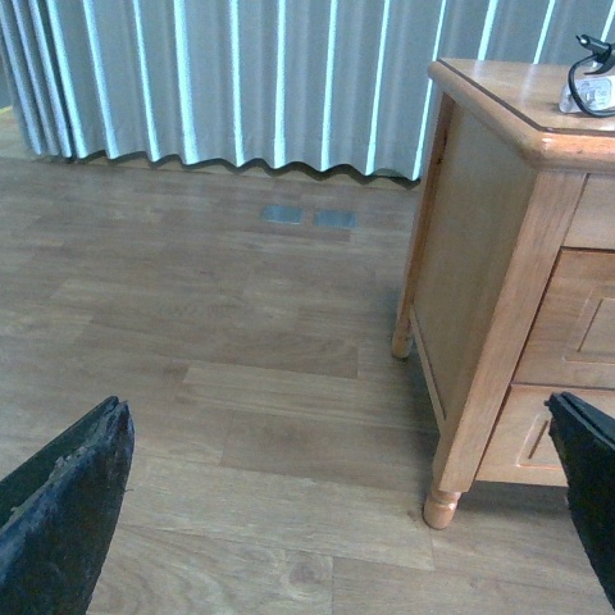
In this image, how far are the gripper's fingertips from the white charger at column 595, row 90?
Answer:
Approximately 44 cm
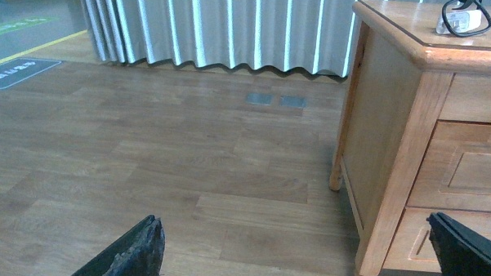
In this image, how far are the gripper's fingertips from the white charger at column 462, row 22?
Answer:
Approximately 44 cm
